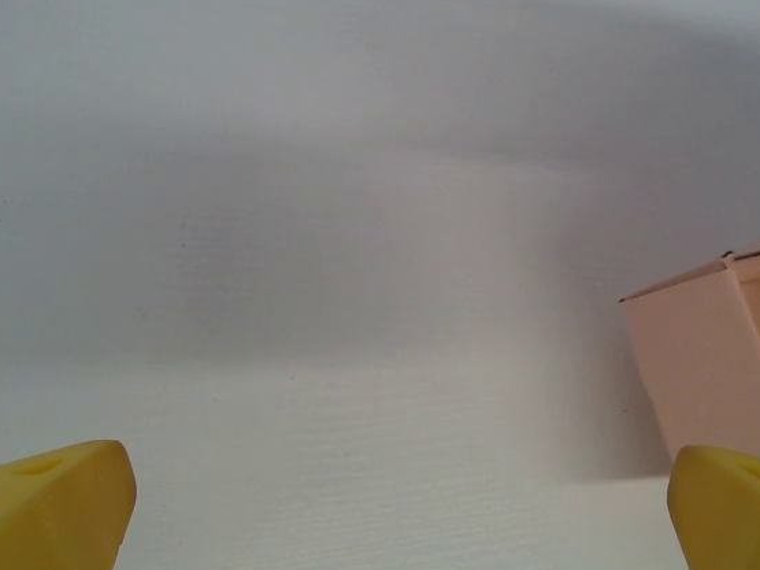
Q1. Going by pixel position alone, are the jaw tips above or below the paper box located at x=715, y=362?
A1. Below.

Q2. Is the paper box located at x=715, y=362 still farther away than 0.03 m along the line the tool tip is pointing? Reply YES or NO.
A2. YES.

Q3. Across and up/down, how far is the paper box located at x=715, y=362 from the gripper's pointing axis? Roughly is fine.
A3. Right 0.10 m; down 0.03 m.

